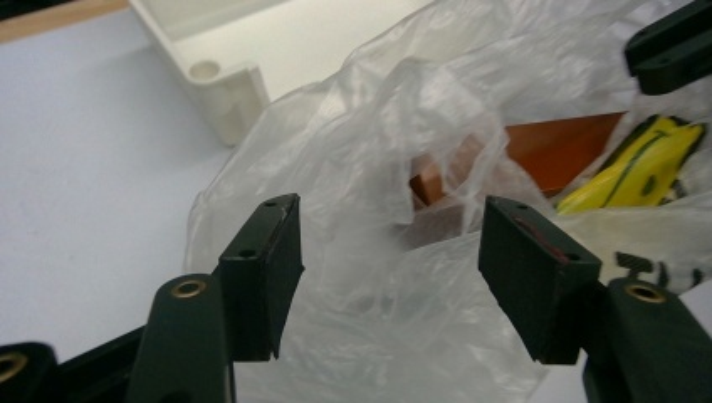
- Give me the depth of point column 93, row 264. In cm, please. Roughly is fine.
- About 22 centimeters
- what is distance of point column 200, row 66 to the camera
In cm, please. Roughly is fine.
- About 20 centimeters
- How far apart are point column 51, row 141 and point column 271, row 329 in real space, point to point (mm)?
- About 283 millimeters
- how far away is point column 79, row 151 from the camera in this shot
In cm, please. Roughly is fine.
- About 26 centimeters
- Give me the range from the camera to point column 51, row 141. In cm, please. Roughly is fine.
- About 26 centimeters
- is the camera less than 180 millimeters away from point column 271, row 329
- Yep
